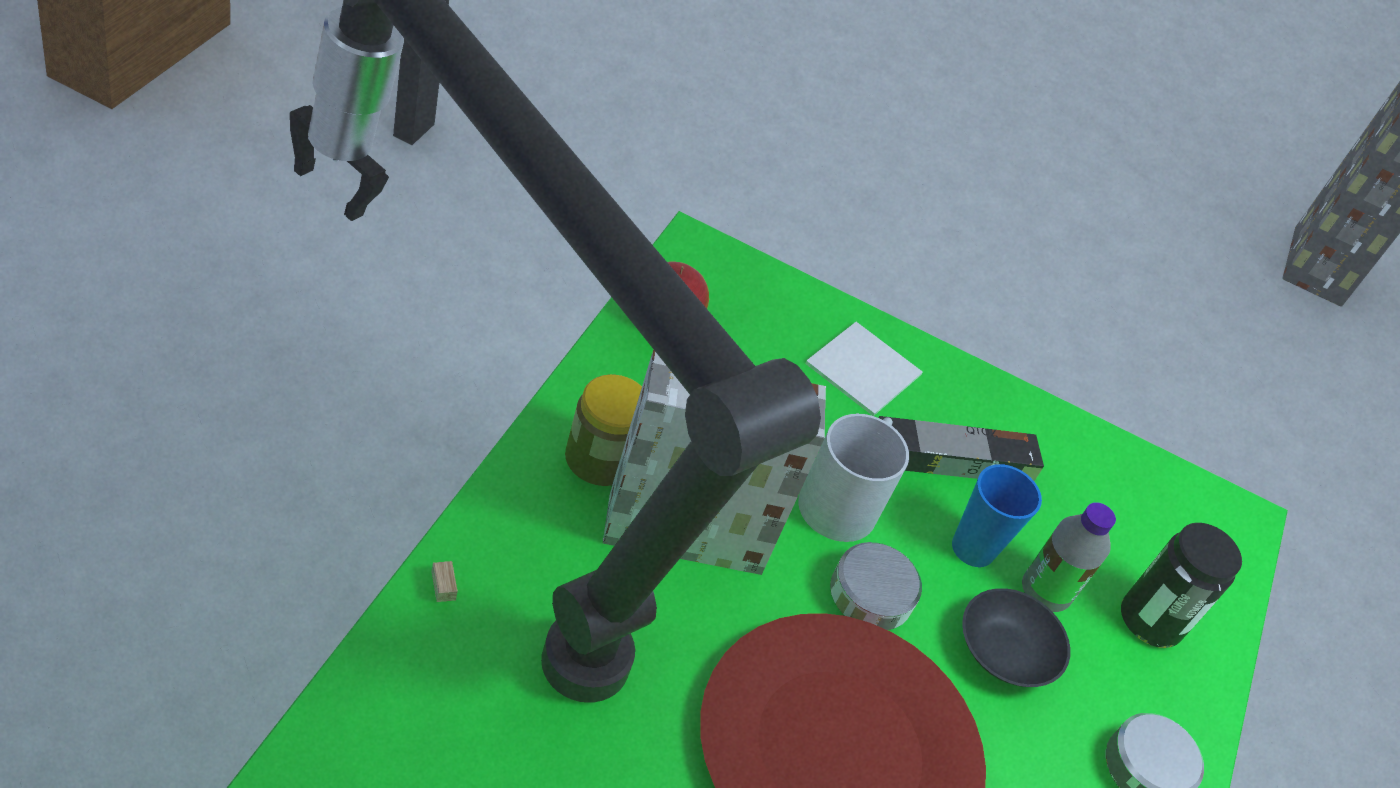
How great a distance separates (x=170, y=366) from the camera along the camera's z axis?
2544 mm

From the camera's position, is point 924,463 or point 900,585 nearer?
point 900,585

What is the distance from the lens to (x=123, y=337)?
8.405 feet

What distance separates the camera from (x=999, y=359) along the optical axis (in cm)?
303.8

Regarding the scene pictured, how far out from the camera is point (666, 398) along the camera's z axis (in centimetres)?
126.1

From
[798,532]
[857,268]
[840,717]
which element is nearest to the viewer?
[840,717]

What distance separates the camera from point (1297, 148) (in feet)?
12.562

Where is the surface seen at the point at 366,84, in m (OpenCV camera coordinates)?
(-0.303, -0.281, 1.334)

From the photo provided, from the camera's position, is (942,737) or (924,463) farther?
(924,463)

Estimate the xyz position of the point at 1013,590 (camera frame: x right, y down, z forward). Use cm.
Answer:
(31.1, 19.5, 145.5)

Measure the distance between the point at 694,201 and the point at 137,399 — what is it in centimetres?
122.4

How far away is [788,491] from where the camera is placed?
4.368 feet

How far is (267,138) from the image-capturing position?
297.2 cm

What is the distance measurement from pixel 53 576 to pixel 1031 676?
1.541m

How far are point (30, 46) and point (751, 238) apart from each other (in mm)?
1526

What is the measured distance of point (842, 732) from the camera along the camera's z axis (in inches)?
52.41

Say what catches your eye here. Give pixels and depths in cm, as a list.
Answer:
- can (1153,754): 135.5 cm
- tile (864,368): 164.3 cm

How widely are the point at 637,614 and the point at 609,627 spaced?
28 mm
